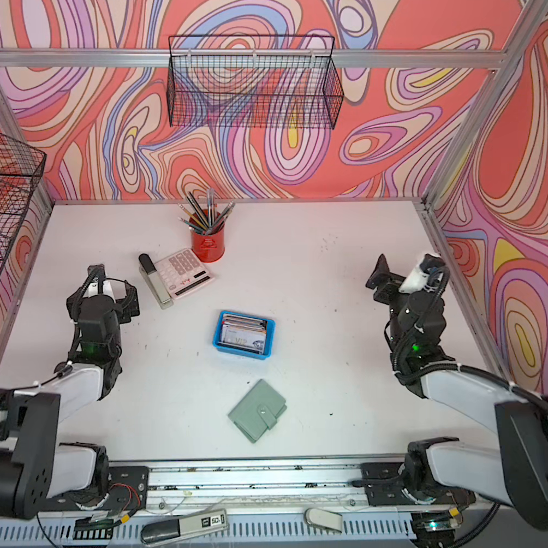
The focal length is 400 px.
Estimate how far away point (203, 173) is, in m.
1.214
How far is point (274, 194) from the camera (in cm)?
127.7
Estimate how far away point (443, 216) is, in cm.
123.4
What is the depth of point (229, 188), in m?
1.260
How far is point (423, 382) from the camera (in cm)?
63.9
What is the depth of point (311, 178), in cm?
123.4
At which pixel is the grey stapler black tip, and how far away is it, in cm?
(143, 258), 103.7 cm
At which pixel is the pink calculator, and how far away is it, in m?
(182, 273), 1.040 m
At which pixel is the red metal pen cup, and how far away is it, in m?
(208, 248), 1.052 m
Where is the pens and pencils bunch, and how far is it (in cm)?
(211, 221), 106.5 cm
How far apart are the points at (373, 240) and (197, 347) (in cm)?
59.4
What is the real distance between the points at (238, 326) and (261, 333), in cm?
5.4
